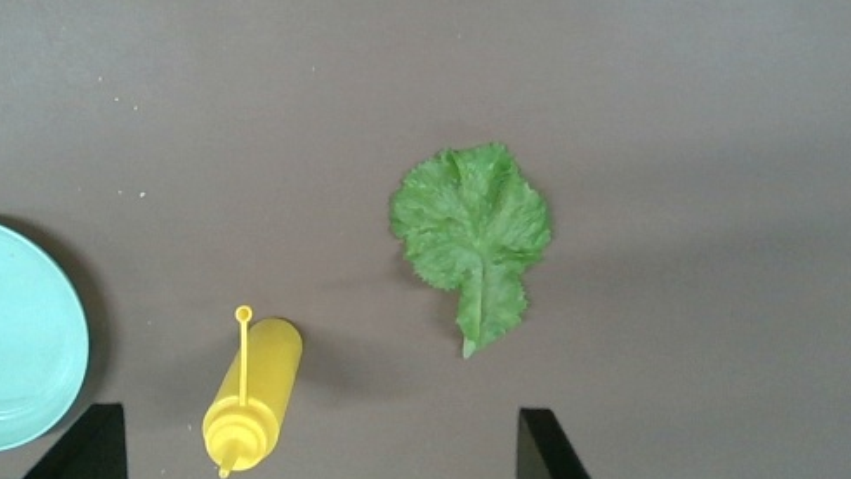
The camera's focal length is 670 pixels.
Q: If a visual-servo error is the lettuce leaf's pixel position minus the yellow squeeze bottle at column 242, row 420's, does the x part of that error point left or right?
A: right
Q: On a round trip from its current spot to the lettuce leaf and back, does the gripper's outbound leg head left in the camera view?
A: no
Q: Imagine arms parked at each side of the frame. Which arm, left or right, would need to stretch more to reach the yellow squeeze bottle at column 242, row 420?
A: right
